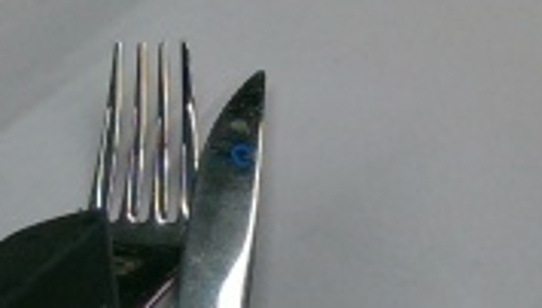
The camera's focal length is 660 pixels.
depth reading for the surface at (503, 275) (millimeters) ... 141
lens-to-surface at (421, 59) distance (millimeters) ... 188
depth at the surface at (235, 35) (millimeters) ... 196
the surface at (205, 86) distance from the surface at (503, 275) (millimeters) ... 92
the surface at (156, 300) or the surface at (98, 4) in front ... surface at (156, 300)
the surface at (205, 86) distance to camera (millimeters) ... 183
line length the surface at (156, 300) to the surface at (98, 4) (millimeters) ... 103
